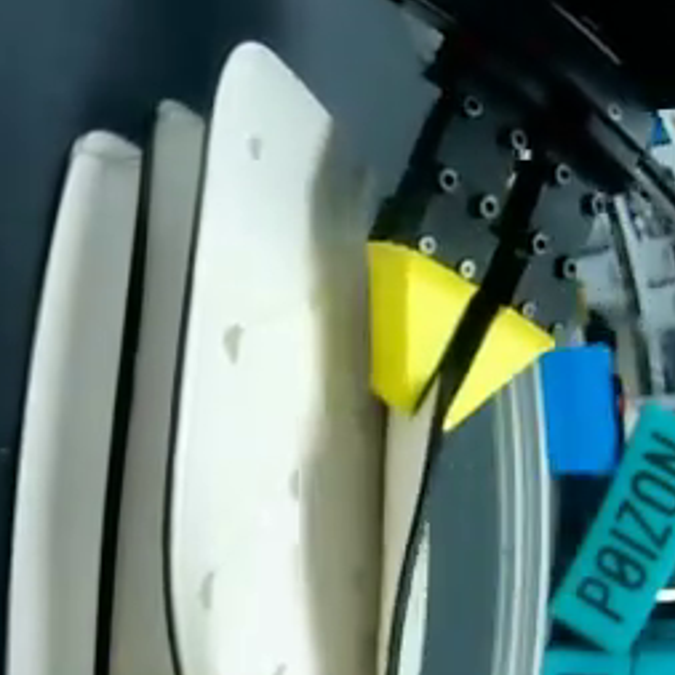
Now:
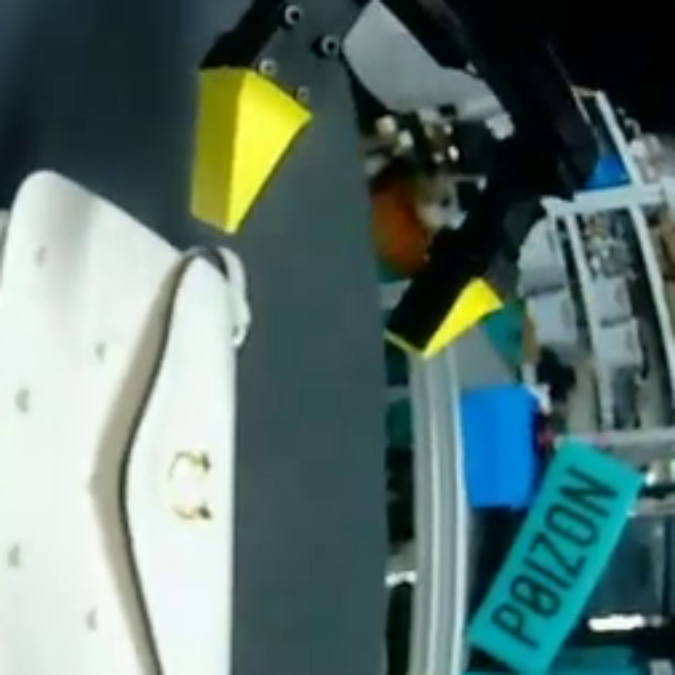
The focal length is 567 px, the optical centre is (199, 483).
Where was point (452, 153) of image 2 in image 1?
hidden
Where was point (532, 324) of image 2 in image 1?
[579, 285]
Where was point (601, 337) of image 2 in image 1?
[648, 299]
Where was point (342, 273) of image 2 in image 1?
hidden
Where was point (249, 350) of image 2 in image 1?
hidden
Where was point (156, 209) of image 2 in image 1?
hidden
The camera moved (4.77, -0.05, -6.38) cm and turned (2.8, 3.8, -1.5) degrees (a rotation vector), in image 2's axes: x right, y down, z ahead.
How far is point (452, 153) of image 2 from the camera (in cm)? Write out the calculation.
Match in image 1: hidden, so can't triangulate
Depth: about 171.0 cm
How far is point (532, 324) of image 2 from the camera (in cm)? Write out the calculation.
Match in image 1: (579, 285)
Lens distortion: too large to triangulate
Depth: about 221.3 cm
